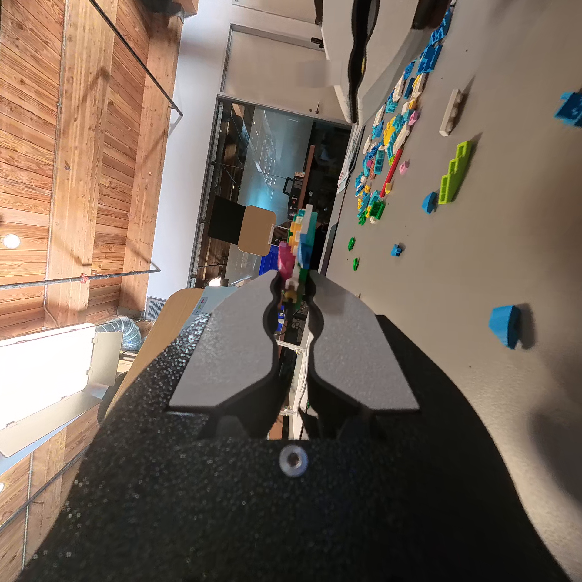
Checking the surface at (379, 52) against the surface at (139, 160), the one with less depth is the surface at (379, 52).
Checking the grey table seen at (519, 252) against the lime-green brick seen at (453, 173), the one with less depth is the grey table.
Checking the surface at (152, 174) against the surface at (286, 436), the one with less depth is the surface at (286, 436).
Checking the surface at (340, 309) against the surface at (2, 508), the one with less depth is the surface at (340, 309).
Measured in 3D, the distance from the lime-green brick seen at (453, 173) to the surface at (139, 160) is 187 in.
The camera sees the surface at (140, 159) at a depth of 147 in.
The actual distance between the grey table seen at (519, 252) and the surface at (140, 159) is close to 189 in.
